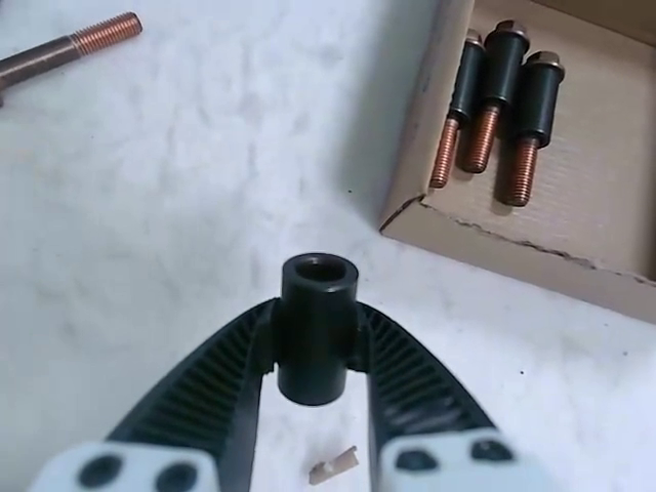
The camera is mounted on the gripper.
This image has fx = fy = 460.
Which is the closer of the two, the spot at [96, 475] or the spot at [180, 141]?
The spot at [96, 475]

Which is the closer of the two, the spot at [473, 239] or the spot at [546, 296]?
The spot at [473, 239]

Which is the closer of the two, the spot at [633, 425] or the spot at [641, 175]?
The spot at [633, 425]

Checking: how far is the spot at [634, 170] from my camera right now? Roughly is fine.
0.23 m

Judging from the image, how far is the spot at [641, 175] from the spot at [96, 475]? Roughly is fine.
0.25 m

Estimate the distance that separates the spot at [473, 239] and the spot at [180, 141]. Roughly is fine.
0.13 m

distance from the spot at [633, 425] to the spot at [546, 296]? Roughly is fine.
0.06 m

